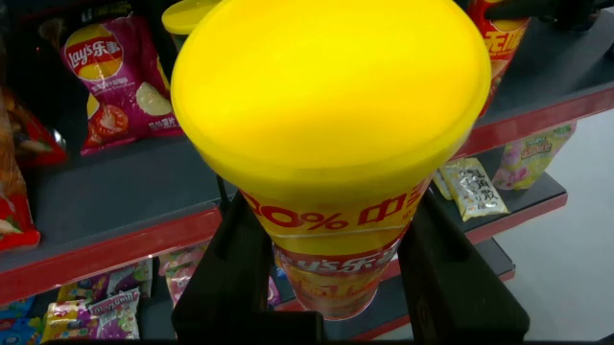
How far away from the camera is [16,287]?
1.193 ft

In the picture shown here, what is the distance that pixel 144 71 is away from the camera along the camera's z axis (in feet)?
1.530

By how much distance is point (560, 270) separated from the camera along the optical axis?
1268 millimetres

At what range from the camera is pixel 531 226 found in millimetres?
1377

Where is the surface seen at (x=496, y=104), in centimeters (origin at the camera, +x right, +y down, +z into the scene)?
(29.2, -11.4, 47.6)

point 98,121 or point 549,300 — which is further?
point 549,300

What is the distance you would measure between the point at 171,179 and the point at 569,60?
0.697m

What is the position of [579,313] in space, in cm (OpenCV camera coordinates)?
(103.2, 50.9, 117.4)

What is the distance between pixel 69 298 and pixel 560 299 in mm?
1626

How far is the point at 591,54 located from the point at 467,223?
0.443m

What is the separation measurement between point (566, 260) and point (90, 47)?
5.611ft

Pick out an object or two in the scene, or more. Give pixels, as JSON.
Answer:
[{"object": "can", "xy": [330, 105]}]

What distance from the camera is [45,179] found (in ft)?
1.465

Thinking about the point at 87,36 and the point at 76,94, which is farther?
the point at 76,94

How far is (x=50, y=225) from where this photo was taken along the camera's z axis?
0.390 m

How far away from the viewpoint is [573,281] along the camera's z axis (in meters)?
1.242

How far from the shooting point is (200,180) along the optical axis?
425 mm

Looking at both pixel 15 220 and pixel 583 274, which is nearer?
pixel 15 220
